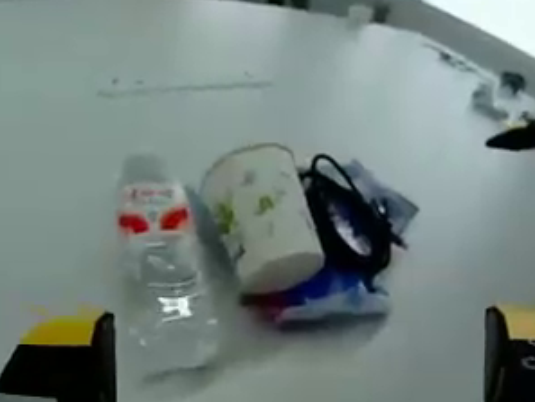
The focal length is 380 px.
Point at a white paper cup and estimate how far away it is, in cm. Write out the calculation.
Location: (253, 191)
Edges: (240, 150), (282, 288)
Apparent size = sqrt((282 - 240)^2 + (288 - 150)^2) = 144 px
Physical size: about 9.1 cm
Depth = focal length * physical size / apparent size = 380 * 9.1 / 144 = 24.0 cm
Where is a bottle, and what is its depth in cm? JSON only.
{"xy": [155, 273], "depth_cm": 19.4}
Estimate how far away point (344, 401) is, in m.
0.203
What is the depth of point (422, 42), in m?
1.688
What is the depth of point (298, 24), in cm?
111.0
